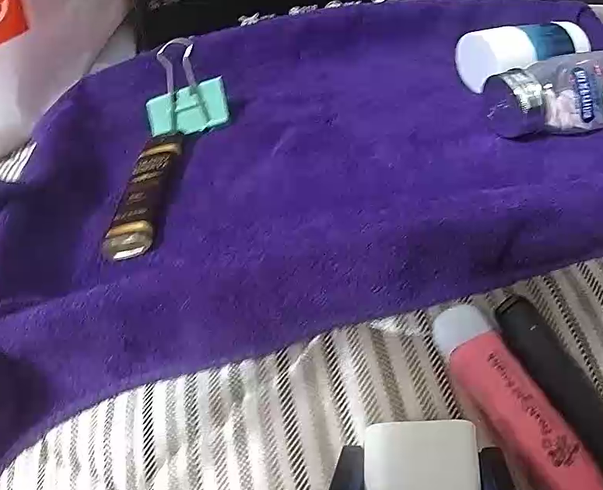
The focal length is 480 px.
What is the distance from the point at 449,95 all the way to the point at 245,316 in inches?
6.68

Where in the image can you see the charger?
[422,484]

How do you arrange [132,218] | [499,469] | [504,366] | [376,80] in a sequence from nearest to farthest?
[499,469] → [504,366] → [132,218] → [376,80]

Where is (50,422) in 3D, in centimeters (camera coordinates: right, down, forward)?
(-9.4, 5.6, 14.7)

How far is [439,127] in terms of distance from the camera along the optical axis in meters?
0.218

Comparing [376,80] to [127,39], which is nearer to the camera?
[376,80]

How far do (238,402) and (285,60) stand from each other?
0.214 metres

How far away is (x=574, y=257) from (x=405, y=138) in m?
0.098

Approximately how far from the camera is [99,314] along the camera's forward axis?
0.133 metres

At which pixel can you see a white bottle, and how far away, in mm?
(517, 44), 216 mm

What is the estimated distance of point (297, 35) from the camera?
0.278 metres

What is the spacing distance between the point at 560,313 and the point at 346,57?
20.6 centimetres

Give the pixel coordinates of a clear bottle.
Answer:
(560, 99)

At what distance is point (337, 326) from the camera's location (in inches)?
5.85

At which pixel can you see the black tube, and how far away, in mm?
(583, 414), 100 mm

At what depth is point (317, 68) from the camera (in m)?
0.278

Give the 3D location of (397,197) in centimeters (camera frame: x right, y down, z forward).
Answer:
(3.7, -1.9, 18.5)

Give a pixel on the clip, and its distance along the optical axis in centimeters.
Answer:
[188, 106], 24.6 centimeters

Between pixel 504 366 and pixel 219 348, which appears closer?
pixel 504 366

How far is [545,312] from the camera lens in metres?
0.141

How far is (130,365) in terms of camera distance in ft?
0.478

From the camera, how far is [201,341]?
0.466ft

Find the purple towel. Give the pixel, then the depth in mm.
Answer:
(350, 204), 187 mm
